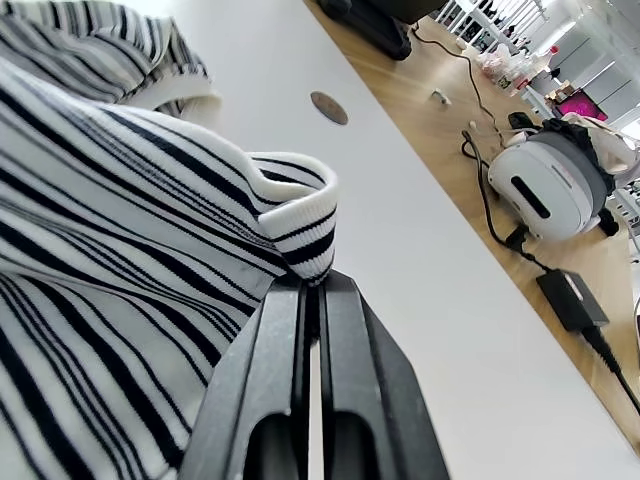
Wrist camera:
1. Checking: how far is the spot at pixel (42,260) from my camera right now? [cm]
I'd estimate 9.5 cm.
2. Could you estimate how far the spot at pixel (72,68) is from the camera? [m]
0.139 m.
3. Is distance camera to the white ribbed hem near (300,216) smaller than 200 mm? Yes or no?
Yes.
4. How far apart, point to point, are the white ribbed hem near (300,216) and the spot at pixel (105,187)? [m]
About 0.058 m apart.
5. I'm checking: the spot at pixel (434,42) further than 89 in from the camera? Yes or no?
No.
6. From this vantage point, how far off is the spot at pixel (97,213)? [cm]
Roughly 9.1 cm.
